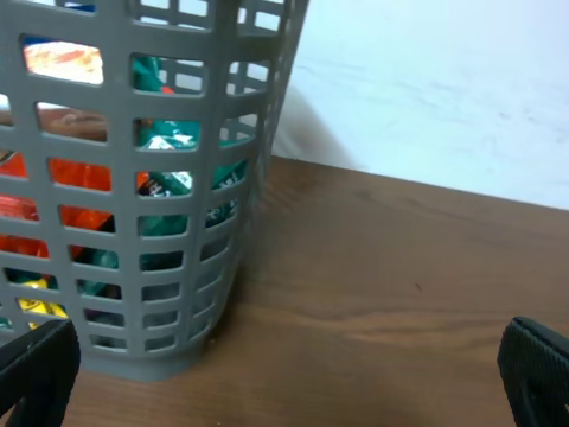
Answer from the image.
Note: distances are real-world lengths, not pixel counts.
The spot at pixel (108, 113) lies at a distance from the spot at pixel (48, 276) of about 114 mm.
The distance between the lens and the spot at pixel (260, 45) is 146 mm.
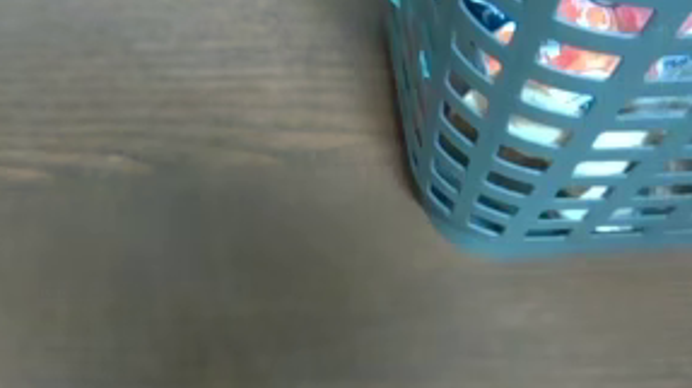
The spot at pixel (244, 157) lies at a distance from the spot at pixel (468, 42) of about 194 mm.
The distance between the lens and the spot at pixel (468, 42) is 293 mm.
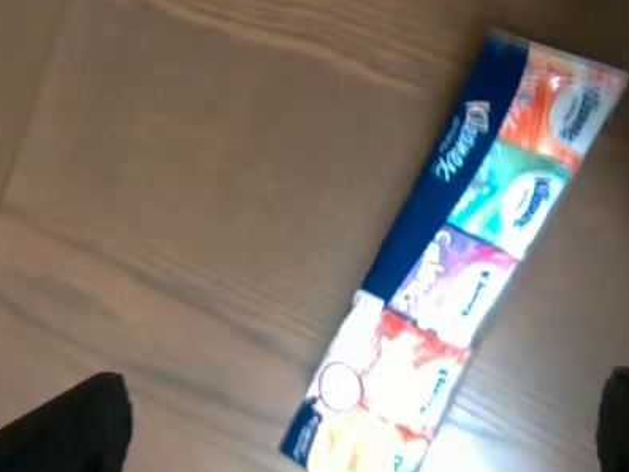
The spot at pixel (434, 277) lies at a distance from the spot at pixel (230, 110) of about 193 mm.
The distance between the lens and the spot at pixel (434, 277) is 265 mm.
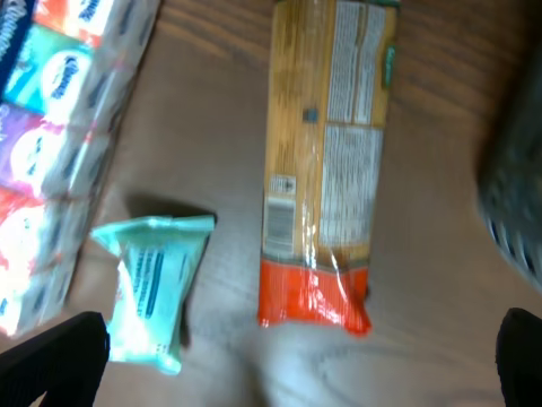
The spot at pixel (193, 86) lies at a distance from the spot at pixel (374, 391) of about 294 mm.
The distance between the lens and the spot at pixel (274, 81) is 254 mm.
